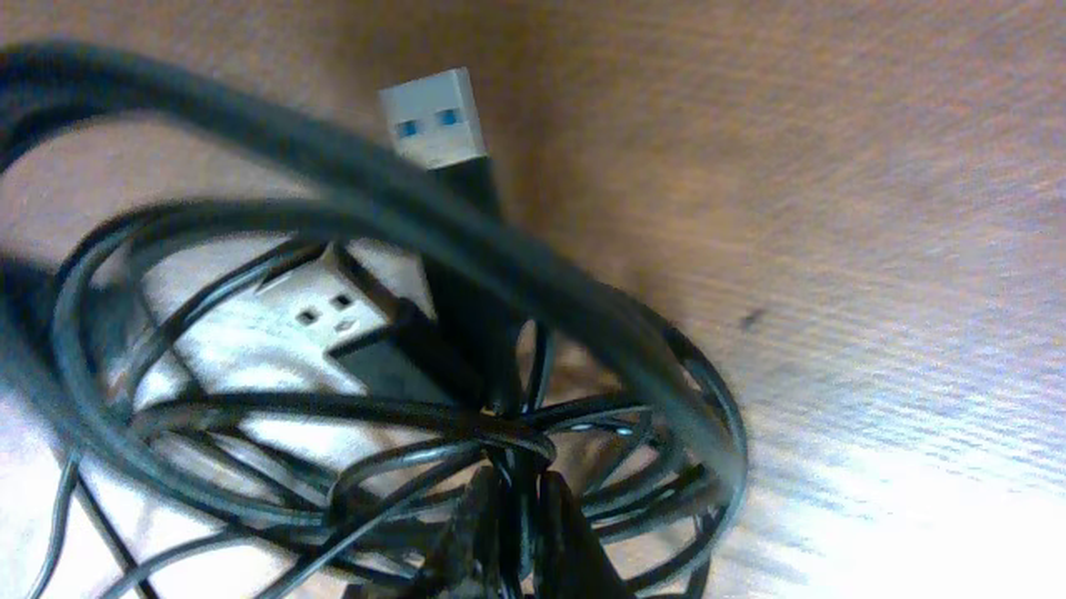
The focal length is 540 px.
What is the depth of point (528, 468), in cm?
11.0
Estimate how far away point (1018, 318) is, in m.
0.097
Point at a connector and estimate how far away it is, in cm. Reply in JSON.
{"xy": [430, 113], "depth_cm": 11.3}
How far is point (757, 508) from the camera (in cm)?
12.0
